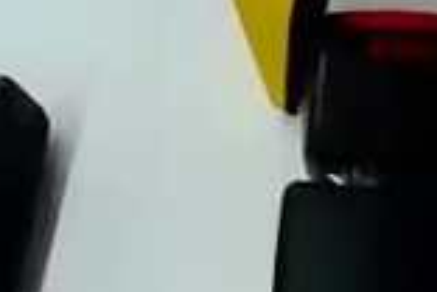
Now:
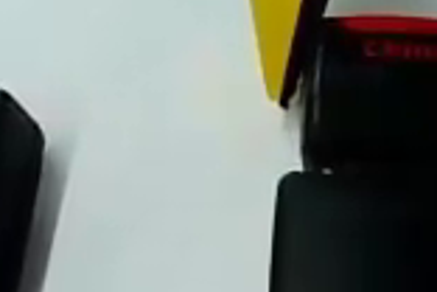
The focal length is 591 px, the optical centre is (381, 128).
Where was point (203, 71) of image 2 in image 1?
[213, 56]
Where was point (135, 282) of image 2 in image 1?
[137, 275]
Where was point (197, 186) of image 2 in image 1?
[202, 178]
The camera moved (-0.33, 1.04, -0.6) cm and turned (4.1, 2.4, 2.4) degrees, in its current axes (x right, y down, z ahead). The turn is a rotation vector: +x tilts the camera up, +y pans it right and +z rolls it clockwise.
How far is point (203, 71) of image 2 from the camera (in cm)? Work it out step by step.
Match in image 1: (213, 56)
Lens distortion: too large to triangulate
Depth ≈ 17.9 cm
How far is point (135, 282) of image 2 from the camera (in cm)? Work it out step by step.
Match in image 1: (137, 275)
Lens distortion: too large to triangulate
Depth ≈ 13.9 cm
